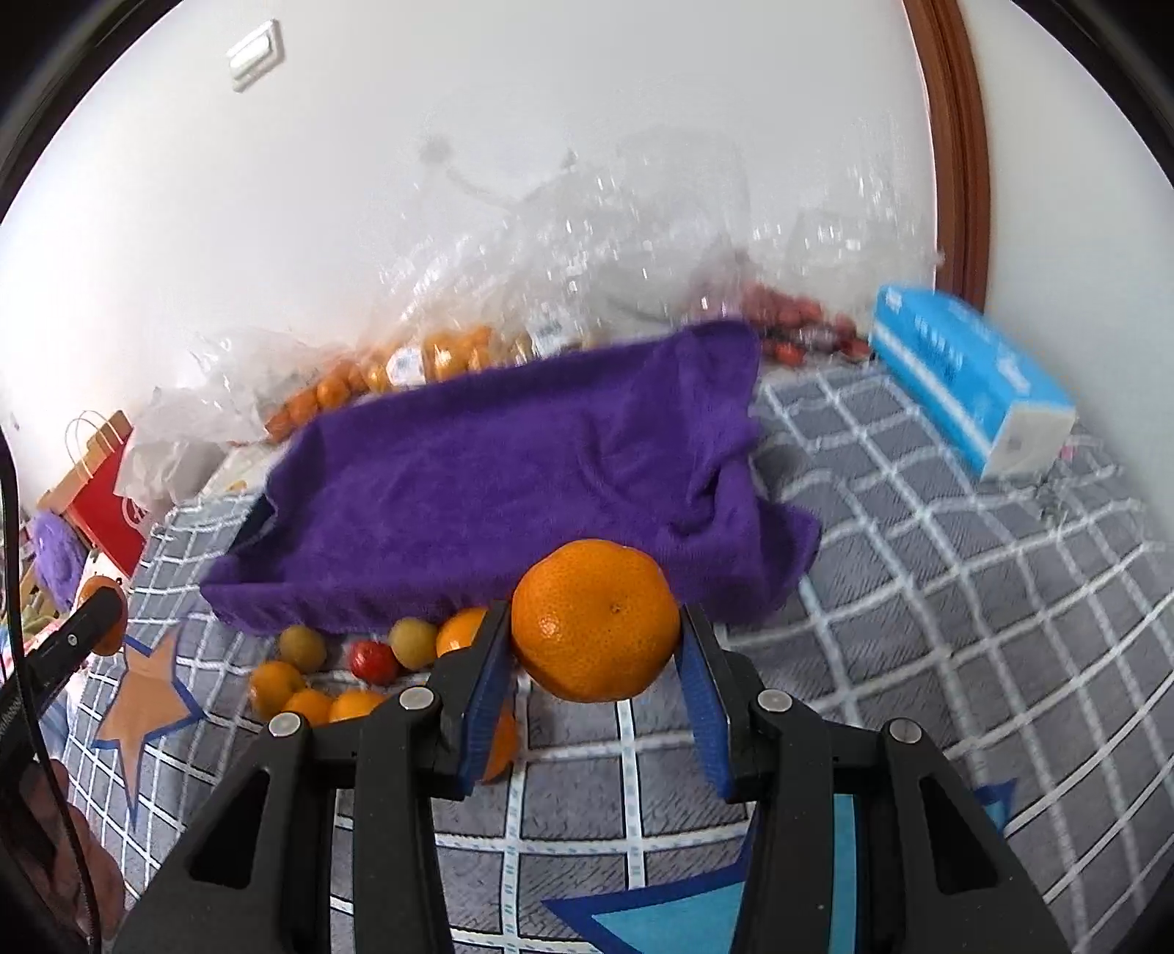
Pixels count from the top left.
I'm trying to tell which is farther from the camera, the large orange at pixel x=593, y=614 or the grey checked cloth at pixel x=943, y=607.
The grey checked cloth is the more distant one.
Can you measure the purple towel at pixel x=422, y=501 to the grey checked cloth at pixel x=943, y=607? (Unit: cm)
Somewhere around 30.1 centimetres.
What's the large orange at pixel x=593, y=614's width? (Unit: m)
Maybe 0.041 metres.
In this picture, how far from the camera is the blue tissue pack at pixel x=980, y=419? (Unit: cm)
Around 18.6 centimetres.
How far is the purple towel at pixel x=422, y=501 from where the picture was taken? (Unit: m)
About 0.283 metres from the camera.
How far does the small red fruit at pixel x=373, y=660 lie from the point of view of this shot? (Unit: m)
Maybe 0.182 metres.
